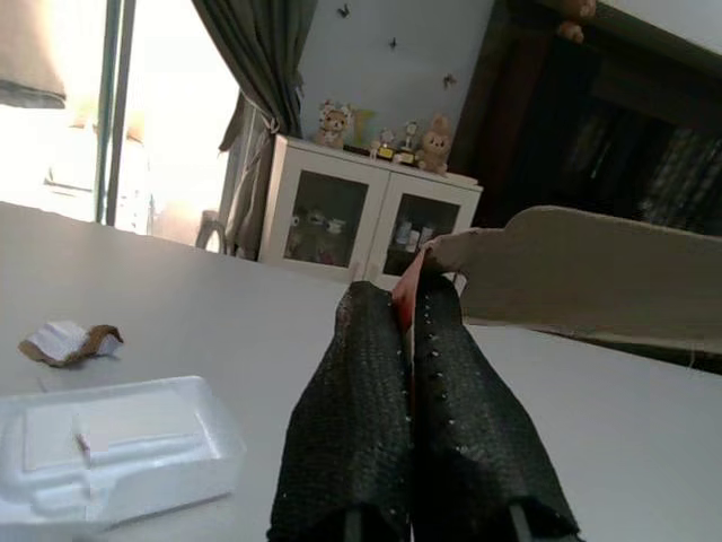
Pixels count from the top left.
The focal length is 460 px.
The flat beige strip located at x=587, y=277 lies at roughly 4.1in from the camera.
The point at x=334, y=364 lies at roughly 2.8in from the camera.
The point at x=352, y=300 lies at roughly 3.5in from the camera.
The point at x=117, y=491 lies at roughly 11.4in from the camera.
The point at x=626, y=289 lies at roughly 4.2in from the camera.
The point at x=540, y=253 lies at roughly 3.9in from the camera.
